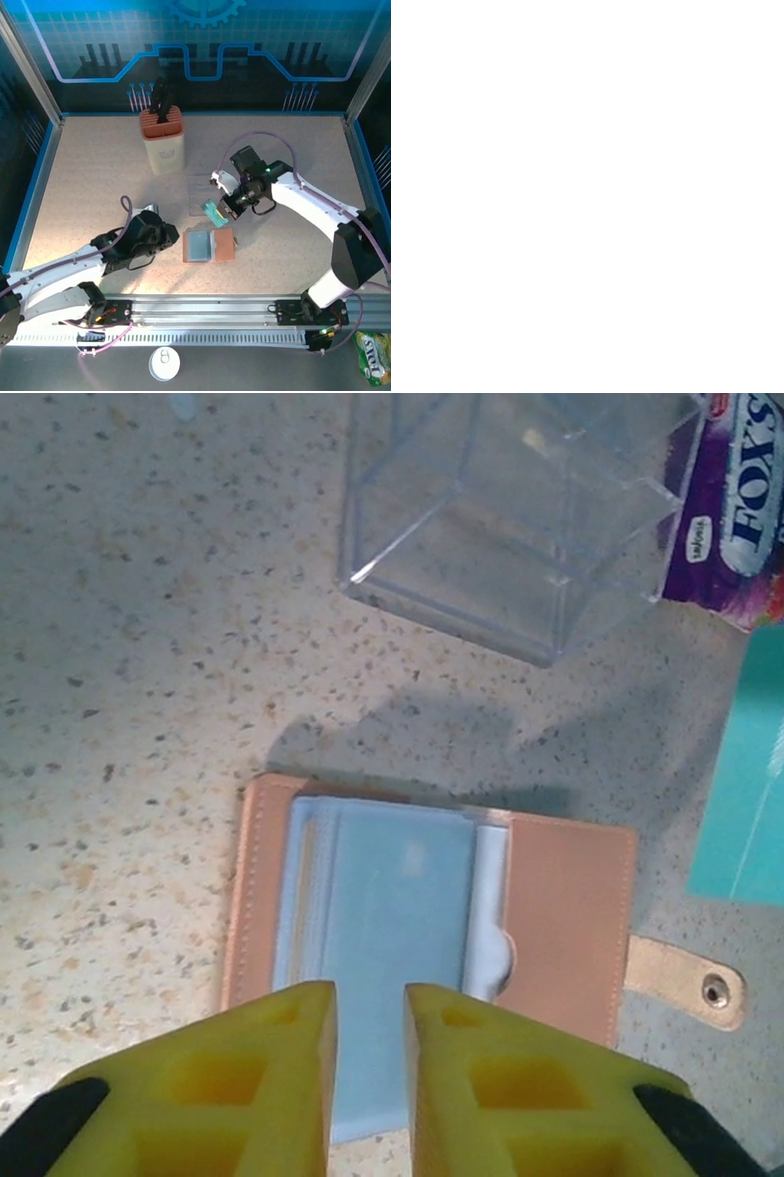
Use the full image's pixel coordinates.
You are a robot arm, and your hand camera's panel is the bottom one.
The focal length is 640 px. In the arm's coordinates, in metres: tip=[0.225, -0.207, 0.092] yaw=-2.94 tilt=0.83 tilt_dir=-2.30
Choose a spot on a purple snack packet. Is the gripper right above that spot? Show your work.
Purple snack packet: pixel (762, 500)
Spot straight below the gripper: (150, 920)
Gap right in the image ≈ 0.290 m
Gap up in the image ≈ 0.169 m
Image right, in the arm's axes = (cos(yaw), sin(yaw)) = (cos(-2.94), sin(-2.94)) = (-0.980, -0.200)
Image up, in the arm's axes = (-sin(yaw), cos(yaw)) = (0.200, -0.980)
Move = gap right × image right + gap up × image up = 0.290 × (-0.980, -0.200) + 0.169 × (0.200, -0.980) = (-0.250, -0.224) m
Target = tip + move = (0.225, -0.207) + (-0.250, -0.224) = (-0.025, -0.431) m
Length of the move = √((-0.250)² + (-0.224)²) = 0.336 m
Lined up (within 0.02 m)? 0.336 ≥ 0.02, so no
